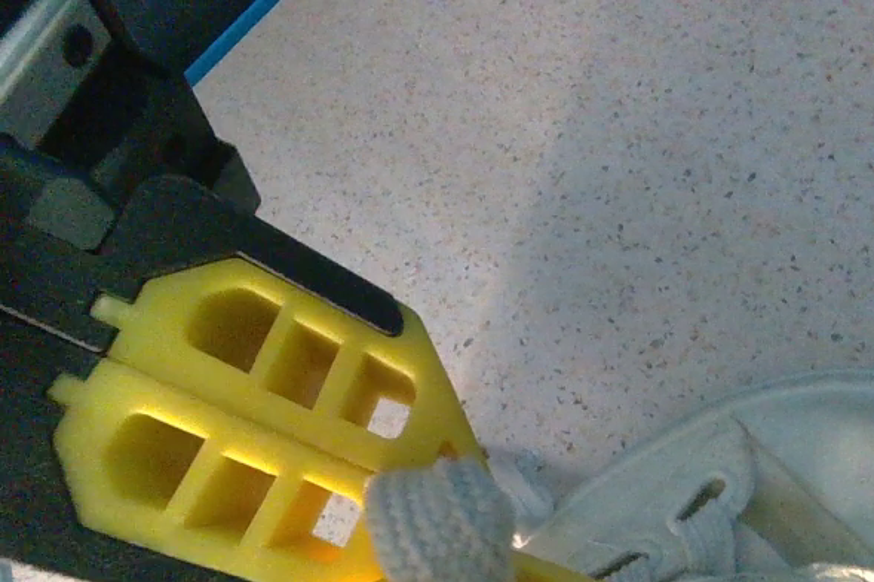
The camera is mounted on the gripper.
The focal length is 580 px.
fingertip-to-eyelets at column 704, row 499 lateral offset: right by 0.061 meters
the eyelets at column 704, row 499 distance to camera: 0.160 meters
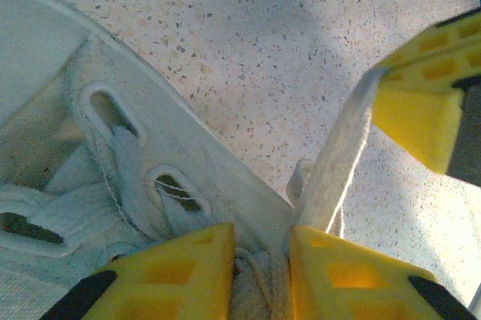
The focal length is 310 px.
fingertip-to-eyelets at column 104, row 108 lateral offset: left by 0.046 meters
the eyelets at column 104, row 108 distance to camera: 0.091 meters
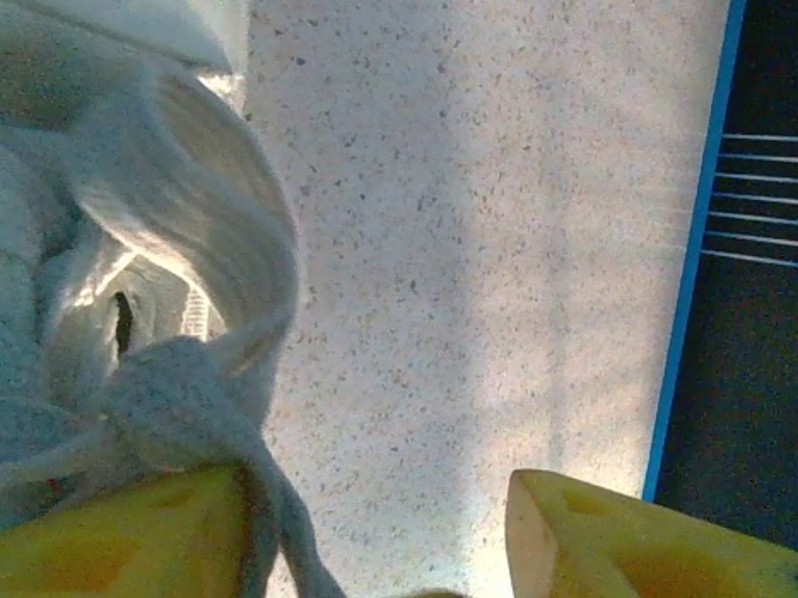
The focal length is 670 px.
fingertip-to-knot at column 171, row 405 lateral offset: left by 0.026 meters
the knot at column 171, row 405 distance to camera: 0.084 meters
